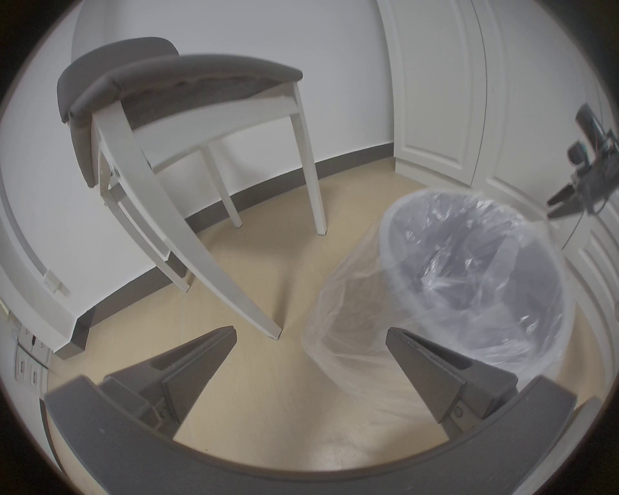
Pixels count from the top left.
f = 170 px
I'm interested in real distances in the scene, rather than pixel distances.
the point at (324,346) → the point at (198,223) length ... 0.753 metres
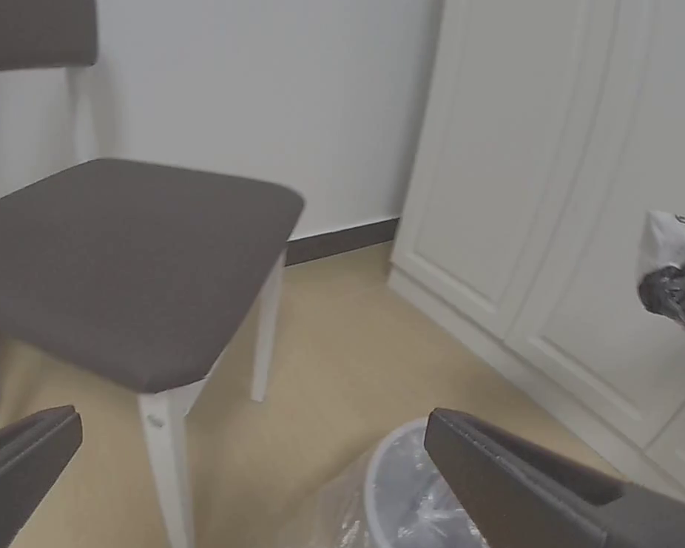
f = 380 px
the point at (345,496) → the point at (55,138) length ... 0.778 metres
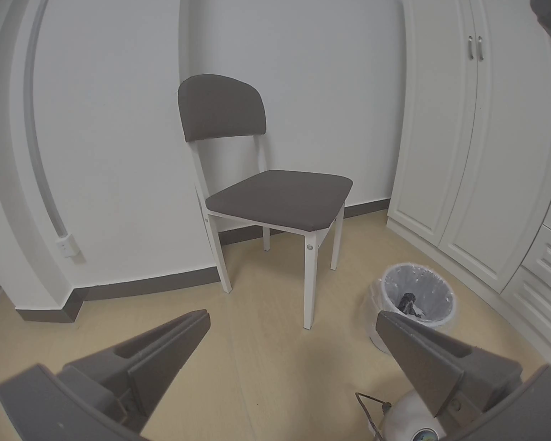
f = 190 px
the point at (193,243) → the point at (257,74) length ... 0.803 metres
